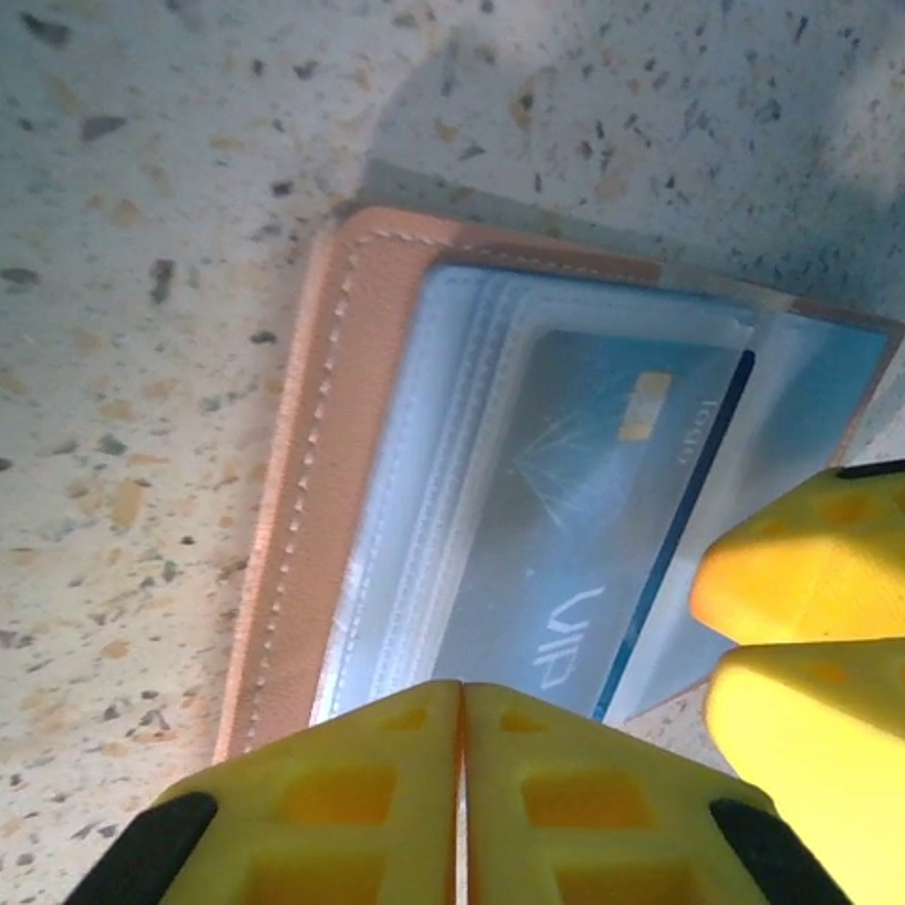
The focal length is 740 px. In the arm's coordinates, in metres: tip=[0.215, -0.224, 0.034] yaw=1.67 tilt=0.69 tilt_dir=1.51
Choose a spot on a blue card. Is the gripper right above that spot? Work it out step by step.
Blue card: at (604, 510)
Where the gripper would land: (395, 650)
Error right in the picture ≈ 0.039 m
Error up in the picture ≈ 0.008 m
Picture right, in the arm's axes = (cos(yaw), sin(yaw)) = (cos(1.67), sin(1.67)) = (-0.099, 0.995)
Picture up, in the arm's axes = (-sin(yaw), cos(yaw)) = (-0.995, -0.099)
Move = error right * picture right + error up * picture up = 0.039 * (-0.099, 0.995) + 0.008 * (-0.995, -0.099) = (-0.012, 0.038) m
New position = tip + move = (0.215, -0.224) + (-0.012, 0.038) = (0.203, -0.186) m
Distance to move = sqrt((-0.012)^2 + 0.038^2) = 0.040 m
Lined up (within 0.02 m)? 0.040 >= 0.02, so no
